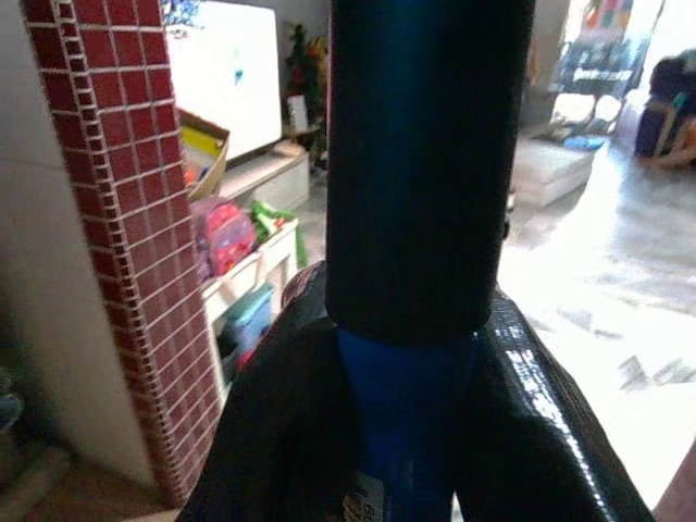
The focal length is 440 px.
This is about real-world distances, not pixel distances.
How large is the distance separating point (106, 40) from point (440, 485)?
70.9 centimetres

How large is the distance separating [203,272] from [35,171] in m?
0.40

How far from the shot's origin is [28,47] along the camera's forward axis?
57.8cm

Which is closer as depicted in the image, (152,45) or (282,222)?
(152,45)

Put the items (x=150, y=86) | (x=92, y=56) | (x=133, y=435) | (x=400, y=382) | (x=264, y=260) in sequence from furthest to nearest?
(x=264, y=260) > (x=133, y=435) > (x=150, y=86) > (x=92, y=56) > (x=400, y=382)

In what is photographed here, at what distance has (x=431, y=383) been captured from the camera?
0.06m

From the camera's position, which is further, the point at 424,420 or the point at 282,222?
the point at 282,222

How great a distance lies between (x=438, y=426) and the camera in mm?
63

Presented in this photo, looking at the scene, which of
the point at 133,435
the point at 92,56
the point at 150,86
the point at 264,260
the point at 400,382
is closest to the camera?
the point at 400,382

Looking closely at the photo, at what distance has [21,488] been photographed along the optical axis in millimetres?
923

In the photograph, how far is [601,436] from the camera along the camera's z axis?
5.7cm

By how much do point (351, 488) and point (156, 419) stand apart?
35.33 inches

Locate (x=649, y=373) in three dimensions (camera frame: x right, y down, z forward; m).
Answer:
(0.906, 0.355, 1.328)

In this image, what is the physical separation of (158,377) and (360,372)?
856 mm

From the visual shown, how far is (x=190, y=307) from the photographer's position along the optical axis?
2.858ft

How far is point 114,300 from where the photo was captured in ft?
2.40

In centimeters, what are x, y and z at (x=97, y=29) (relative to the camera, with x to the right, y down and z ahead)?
(-33.4, -29.9, 58.0)

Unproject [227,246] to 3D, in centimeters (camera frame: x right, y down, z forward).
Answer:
(-29.4, -2.3, 106.0)

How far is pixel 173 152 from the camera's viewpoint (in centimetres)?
75.0

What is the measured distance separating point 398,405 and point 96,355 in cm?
93.1

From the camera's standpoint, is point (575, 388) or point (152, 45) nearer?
point (575, 388)

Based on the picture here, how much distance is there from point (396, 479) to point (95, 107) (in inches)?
26.69

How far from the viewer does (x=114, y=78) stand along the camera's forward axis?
61.7 centimetres
